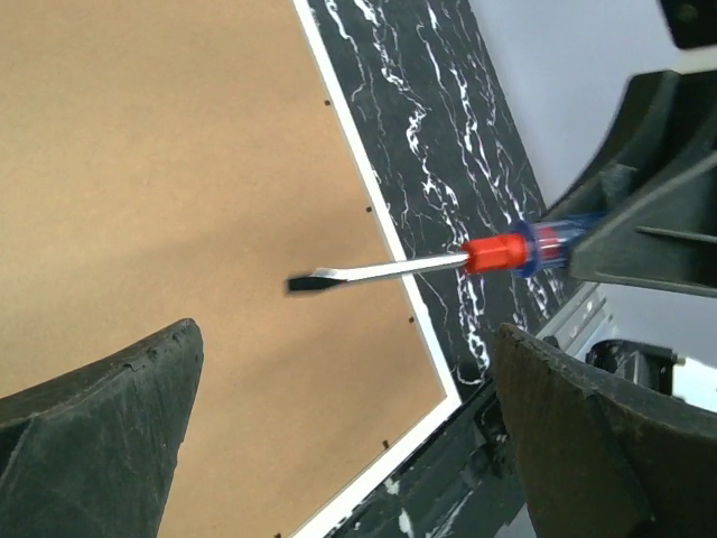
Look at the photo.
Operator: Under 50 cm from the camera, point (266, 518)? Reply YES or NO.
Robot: YES.
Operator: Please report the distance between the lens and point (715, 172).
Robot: ~20.7 cm.
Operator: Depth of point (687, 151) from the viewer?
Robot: ~20.3 cm.
